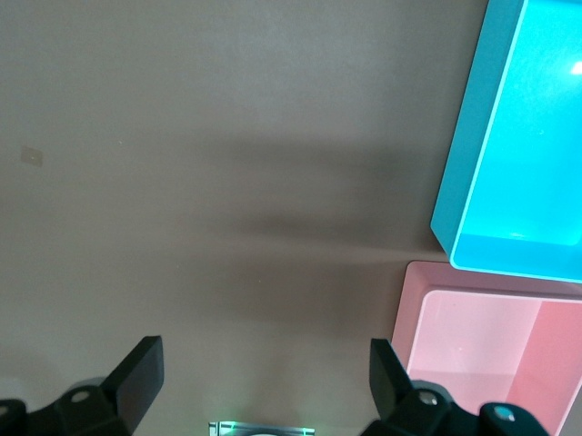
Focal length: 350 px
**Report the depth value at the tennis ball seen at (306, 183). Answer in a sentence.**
I can't find the tennis ball in this picture.

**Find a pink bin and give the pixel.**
(409, 337)

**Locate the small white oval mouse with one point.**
No small white oval mouse in view, so I can't say.

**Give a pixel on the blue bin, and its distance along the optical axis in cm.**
(473, 154), 39.1 cm

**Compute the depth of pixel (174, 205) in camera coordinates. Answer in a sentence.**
I'd say 50.4 cm.

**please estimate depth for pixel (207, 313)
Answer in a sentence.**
It's 56.4 cm away.

